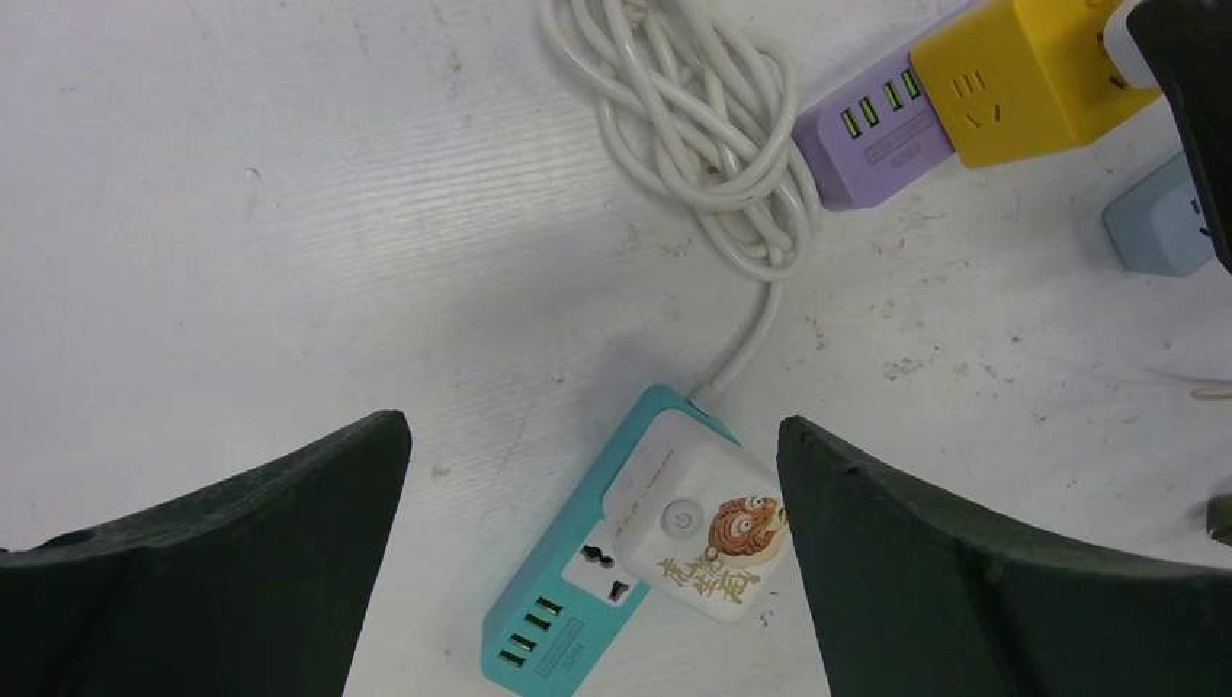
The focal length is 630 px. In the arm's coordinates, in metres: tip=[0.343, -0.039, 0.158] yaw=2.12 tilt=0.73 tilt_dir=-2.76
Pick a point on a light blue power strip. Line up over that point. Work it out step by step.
Light blue power strip: at (554, 625)
Where the gripper would land: (557, 338)
Error right in the image ≈ -0.003 m
Error up in the image ≈ -0.132 m
Image right, in the arm's axes = (cos(yaw), sin(yaw)) = (cos(2.12), sin(2.12)) = (-0.522, 0.853)
Image up, in the arm's axes = (-sin(yaw), cos(yaw)) = (-0.853, -0.522)
Move = error right × image right + error up × image up = -0.003 × (-0.522, 0.853) + (-0.132) × (-0.853, -0.522) = (0.114, 0.066) m
Goal = tip + move = (0.343, -0.039) + (0.114, 0.066) = (0.457, 0.027) m
Length of the move = √(0.114² + 0.066²) = 0.132 m
Lined up before the move (within 0.02 m)? 0.132 ≥ 0.02, so no
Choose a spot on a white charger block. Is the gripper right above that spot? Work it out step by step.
White charger block: at (695, 514)
Where the gripper would land: (557, 338)
Error right in the image ≈ 0.044 m
Error up in the image ≈ -0.051 m
Image right, in the arm's axes = (cos(yaw), sin(yaw)) = (cos(2.12), sin(2.12)) = (-0.522, 0.853)
Image up, in the arm's axes = (-sin(yaw), cos(yaw)) = (-0.853, -0.522)
Move = error right × image right + error up × image up = 0.044 × (-0.522, 0.853) + (-0.051) × (-0.853, -0.522) = (0.021, 0.064) m
Goal = tip + move = (0.343, -0.039) + (0.021, 0.064) = (0.364, 0.025) m
Length of the move = √(0.021² + 0.064²) = 0.067 m
Lined up (within 0.02 m)? 0.067 ≥ 0.02, so no
